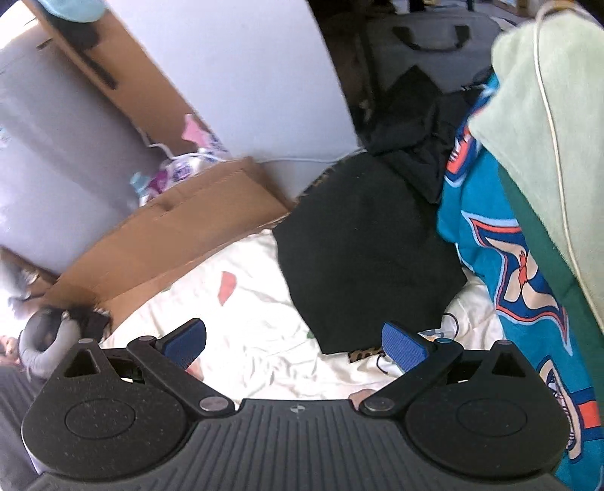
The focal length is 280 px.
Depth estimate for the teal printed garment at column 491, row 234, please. Approx. 27.1cm.
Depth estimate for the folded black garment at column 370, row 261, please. Approx. 42.6cm.
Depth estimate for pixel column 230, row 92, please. Approx. 36.8cm.
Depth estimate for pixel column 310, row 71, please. Approx. 37.5cm.
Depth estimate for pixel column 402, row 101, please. Approx. 53.3cm.
